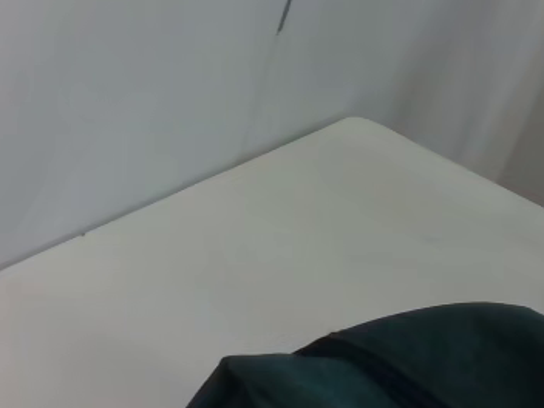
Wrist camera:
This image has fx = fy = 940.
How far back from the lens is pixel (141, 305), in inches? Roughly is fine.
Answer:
20 inches.
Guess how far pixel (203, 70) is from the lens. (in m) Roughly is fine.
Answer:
0.58 meters.
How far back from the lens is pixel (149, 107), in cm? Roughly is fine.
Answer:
55 centimeters.
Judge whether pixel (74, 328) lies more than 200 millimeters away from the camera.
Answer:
Yes.
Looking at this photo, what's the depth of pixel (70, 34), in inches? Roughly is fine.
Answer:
18 inches.
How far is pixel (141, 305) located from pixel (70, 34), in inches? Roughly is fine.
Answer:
6 inches.
